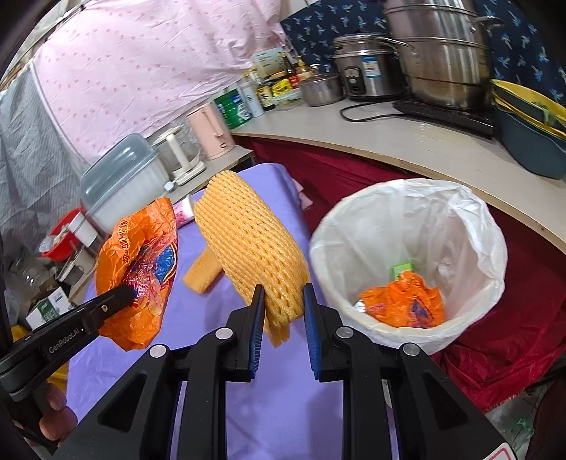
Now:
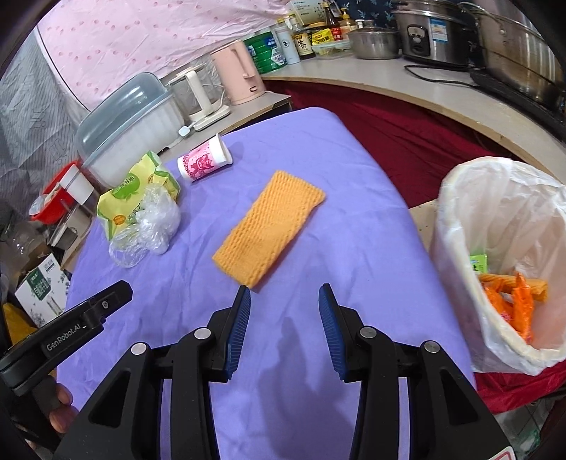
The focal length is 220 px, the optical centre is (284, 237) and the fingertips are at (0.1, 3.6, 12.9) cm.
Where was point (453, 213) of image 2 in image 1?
[319, 237]
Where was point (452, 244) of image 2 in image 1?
[313, 259]
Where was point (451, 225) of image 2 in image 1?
[313, 245]
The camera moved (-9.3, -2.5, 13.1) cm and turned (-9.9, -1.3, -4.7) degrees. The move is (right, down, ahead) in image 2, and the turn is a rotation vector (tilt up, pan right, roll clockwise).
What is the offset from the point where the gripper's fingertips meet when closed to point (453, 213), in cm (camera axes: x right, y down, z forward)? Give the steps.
Same point in image 1: (319, 237)
Lens distortion: too large to triangulate
Depth ≈ 14.9 cm
Right of the camera ≈ 14.7 cm
Down from the camera ≈ -2.1 cm
Offset = (right, down, depth) − fingertips = (14.7, -2.1, 14.9) − (0.1, 3.6, 12.9) = (14.6, -5.7, 2.0) cm
Between the fingers? no
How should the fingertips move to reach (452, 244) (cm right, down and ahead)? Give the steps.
Same point in image 1: (313, 259)
Lens distortion: too large to triangulate
Depth ≈ 13.8 cm
Right of the camera ≈ 13.4 cm
Down from the camera ≈ 0.5 cm
Offset = (right, down, depth) − fingertips = (13.4, 0.5, 13.8) − (0.1, 3.6, 12.9) = (13.3, -3.1, 0.9) cm
Between the fingers? no
